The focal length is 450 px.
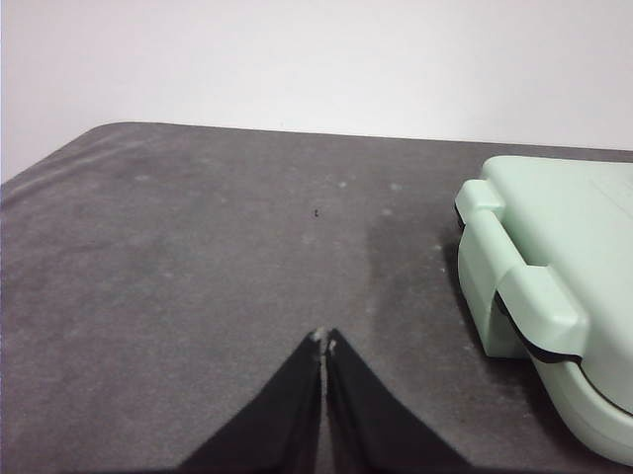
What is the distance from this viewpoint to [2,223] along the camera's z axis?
42.1 cm

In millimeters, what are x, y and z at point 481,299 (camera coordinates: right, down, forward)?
(103, 41, 295)

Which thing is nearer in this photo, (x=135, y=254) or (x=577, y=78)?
(x=135, y=254)

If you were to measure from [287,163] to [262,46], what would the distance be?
193 millimetres

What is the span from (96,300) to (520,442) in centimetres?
29.5

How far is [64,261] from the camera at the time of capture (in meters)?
0.374

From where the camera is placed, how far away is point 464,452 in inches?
9.45

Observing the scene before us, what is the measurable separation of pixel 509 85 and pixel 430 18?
0.508 feet

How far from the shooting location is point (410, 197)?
20.39 inches

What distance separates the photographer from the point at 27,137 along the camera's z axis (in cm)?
72.9

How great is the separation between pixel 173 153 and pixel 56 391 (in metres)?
0.399

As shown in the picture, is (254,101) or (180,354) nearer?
(180,354)

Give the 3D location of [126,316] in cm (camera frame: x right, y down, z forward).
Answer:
(-14.0, 5.6, 31.9)

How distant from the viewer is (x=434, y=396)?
271mm

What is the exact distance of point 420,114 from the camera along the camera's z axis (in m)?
0.695

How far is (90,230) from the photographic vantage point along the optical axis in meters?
0.417

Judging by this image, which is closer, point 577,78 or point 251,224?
point 251,224

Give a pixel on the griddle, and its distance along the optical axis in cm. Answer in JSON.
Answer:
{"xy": [554, 286], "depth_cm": 23.7}
